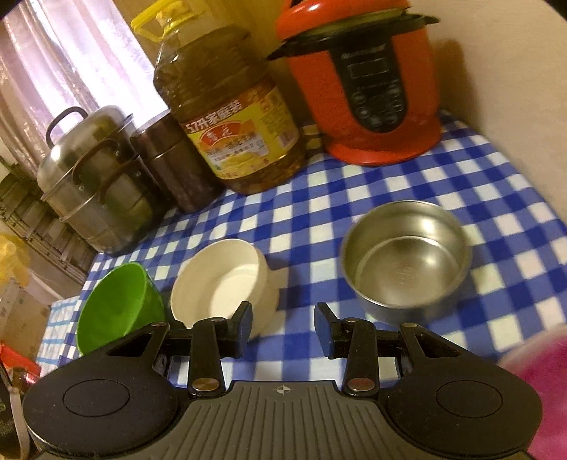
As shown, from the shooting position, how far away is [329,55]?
24.0 cm

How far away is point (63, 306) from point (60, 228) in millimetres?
990

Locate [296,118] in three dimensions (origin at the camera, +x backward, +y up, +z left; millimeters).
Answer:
(-478, 247, -27)

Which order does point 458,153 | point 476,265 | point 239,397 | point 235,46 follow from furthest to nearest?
point 458,153 → point 235,46 → point 476,265 → point 239,397

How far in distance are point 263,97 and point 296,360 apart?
330 millimetres

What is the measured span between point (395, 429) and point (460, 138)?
0.425 meters

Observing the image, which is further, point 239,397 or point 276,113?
point 276,113

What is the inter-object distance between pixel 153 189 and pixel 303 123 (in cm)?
33.7

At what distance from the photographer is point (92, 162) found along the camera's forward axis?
1.204 ft

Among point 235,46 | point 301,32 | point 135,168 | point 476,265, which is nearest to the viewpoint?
point 476,265

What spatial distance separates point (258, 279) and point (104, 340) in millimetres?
263

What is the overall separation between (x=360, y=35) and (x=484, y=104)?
0.731ft

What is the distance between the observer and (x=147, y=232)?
1.682ft

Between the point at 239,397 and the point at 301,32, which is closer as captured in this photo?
the point at 239,397

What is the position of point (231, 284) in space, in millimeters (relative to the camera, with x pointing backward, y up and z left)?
(-312, -47, 61)

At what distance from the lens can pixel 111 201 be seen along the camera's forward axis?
430mm

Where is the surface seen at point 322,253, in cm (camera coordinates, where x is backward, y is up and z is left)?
(-29.7, -0.9, -4.5)

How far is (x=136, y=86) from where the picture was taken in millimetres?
1082

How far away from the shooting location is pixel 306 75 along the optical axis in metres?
0.291

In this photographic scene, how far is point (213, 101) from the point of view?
0.311 meters

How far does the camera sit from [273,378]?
22.2 centimetres

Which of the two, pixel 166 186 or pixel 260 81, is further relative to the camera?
pixel 166 186

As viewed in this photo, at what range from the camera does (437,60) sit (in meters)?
0.330
